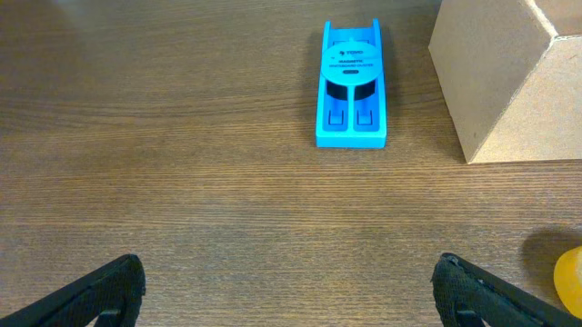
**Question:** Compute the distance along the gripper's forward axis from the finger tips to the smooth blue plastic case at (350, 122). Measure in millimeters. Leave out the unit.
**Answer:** 143

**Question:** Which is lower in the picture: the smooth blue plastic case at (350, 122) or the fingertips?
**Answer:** the fingertips

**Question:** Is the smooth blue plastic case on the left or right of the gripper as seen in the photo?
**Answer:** right

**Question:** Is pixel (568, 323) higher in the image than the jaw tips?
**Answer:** no

